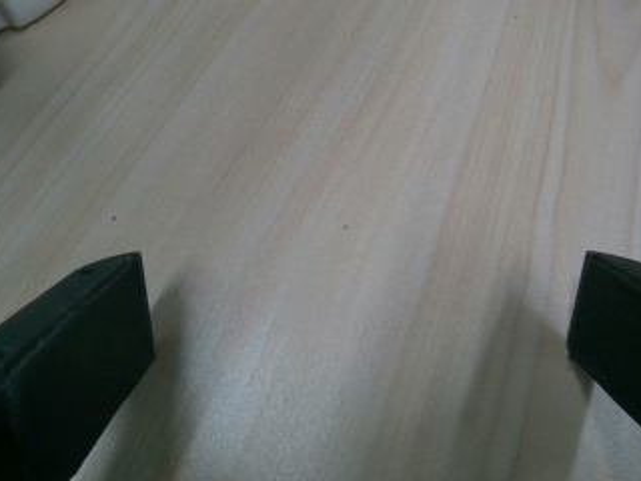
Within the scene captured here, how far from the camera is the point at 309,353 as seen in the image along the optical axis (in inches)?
3.80

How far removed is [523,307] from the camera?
0.334ft

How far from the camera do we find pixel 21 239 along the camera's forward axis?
10.8 cm

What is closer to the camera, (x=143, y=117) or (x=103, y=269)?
(x=103, y=269)

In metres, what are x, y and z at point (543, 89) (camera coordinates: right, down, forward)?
(0.069, -0.046, 0.133)

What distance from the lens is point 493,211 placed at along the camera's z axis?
0.11m

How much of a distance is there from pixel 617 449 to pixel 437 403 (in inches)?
1.45

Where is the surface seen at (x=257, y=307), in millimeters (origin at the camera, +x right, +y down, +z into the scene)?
(-15, 16, 101)

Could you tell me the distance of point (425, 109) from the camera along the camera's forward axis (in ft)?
0.42

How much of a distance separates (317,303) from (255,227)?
0.03 m

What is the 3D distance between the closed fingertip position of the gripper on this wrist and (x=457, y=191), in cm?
3.5

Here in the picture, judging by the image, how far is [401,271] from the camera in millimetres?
105

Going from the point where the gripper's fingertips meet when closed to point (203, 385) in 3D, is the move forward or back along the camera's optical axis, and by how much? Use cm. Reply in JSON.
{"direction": "back", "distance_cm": 2.1}

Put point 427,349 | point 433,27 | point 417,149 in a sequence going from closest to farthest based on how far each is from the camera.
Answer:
point 427,349 → point 417,149 → point 433,27

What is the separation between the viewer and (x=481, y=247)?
109 mm

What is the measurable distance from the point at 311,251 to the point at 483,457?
0.190 ft

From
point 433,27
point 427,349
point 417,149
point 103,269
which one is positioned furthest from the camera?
point 433,27

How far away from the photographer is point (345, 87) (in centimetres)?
13.2

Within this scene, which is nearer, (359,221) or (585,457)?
(585,457)

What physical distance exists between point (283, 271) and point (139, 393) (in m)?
0.04

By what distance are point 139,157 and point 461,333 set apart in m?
0.10

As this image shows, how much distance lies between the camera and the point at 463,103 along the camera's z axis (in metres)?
0.13

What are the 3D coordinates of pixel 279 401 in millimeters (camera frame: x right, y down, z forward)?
(-9, 34, 92)

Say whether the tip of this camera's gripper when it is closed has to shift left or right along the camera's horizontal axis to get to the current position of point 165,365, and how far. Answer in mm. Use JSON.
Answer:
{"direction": "left", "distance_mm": 43}

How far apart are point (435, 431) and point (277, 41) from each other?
122 millimetres

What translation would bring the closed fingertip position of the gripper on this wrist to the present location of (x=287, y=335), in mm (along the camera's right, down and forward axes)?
(-16, 14, -16)

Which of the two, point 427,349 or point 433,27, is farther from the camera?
point 433,27
